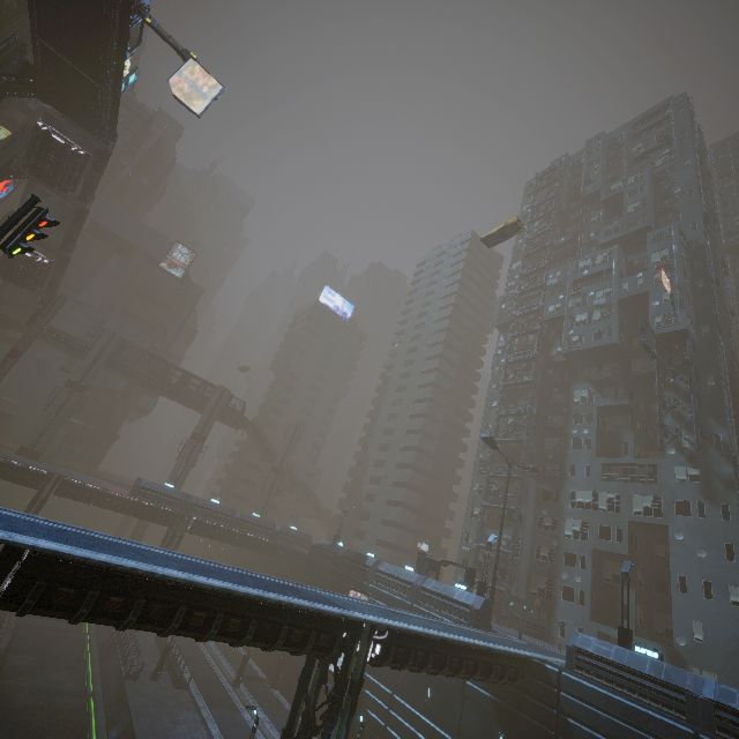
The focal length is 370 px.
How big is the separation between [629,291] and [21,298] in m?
71.6

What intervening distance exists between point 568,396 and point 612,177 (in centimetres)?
3810

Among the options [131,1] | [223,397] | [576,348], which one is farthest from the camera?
[223,397]

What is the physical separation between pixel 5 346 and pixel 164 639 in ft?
166

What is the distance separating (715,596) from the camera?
27781mm

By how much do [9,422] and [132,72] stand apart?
52.8 meters

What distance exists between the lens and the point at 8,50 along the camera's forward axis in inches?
1048

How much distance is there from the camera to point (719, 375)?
34.4 m

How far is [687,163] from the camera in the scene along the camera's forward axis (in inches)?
1911

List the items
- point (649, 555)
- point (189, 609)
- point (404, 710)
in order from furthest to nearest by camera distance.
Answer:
point (649, 555) → point (404, 710) → point (189, 609)

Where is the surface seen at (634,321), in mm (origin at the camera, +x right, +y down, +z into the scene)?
(30974, -5601, 43188)

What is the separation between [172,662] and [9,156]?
158 feet

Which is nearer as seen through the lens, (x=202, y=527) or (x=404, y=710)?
(x=404, y=710)

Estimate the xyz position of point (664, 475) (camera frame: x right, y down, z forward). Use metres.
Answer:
(26.97, 9.66, 33.78)

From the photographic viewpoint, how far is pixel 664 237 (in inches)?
1666

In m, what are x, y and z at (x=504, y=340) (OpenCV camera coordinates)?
(21.04, -4.60, 57.78)

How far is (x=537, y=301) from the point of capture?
57656 mm

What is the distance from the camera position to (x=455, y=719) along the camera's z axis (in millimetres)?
23922

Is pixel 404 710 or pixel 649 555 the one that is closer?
pixel 404 710

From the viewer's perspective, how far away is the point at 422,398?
65.9 m

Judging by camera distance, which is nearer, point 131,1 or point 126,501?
point 131,1

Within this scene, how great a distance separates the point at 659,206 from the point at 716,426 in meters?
31.8

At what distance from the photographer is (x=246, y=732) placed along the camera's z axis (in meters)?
28.1
